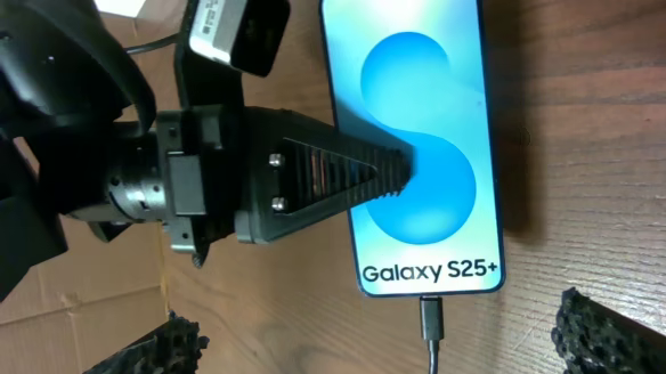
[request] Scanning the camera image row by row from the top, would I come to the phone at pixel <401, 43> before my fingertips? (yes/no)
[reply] yes
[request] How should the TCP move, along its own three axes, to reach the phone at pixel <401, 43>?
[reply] right 1.8 cm, then up 6.8 cm, then forward 11.2 cm
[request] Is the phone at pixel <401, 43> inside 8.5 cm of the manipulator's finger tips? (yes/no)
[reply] no
